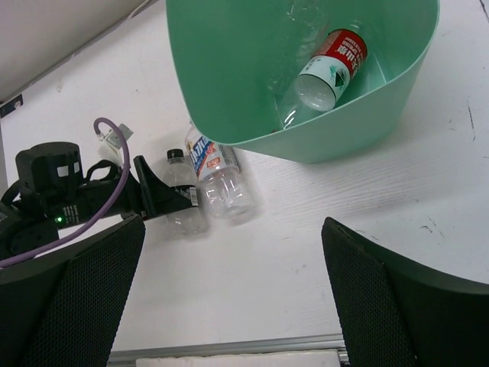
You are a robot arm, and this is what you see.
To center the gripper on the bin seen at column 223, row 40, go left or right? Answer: left
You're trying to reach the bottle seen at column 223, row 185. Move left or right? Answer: left
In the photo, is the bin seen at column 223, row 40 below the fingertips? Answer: no
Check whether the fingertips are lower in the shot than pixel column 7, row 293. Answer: no
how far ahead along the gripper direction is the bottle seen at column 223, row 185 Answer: 22.4 cm
